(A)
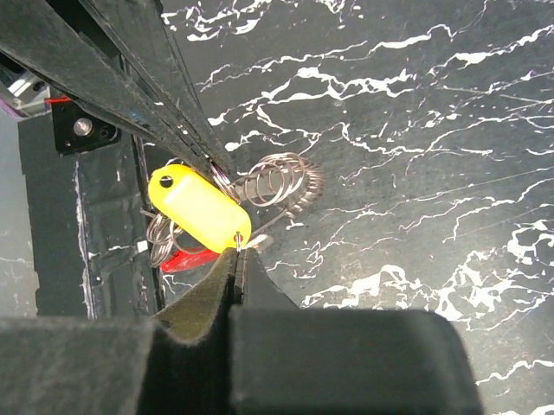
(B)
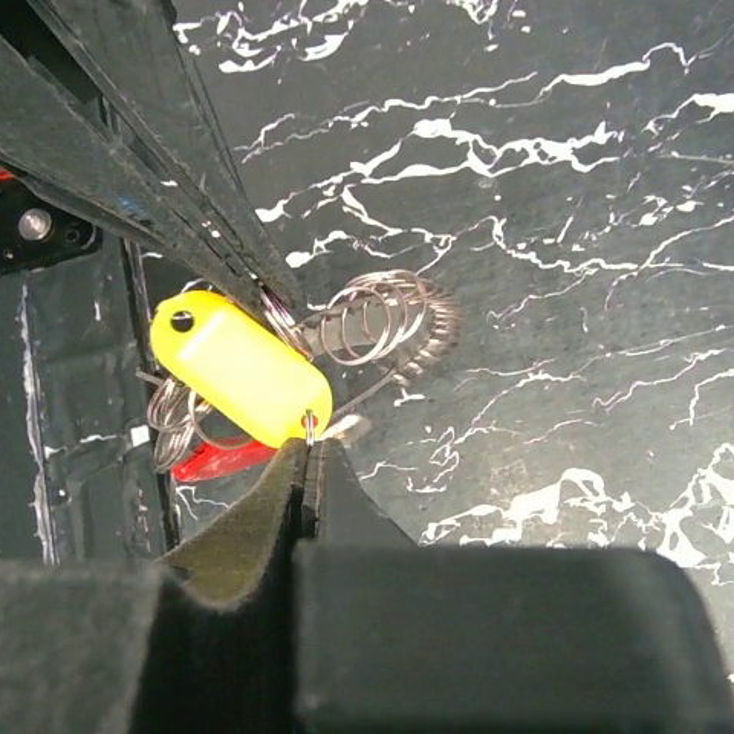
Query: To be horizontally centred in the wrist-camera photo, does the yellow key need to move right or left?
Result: Right.
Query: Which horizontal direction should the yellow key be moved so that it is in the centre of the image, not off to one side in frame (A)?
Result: Right.
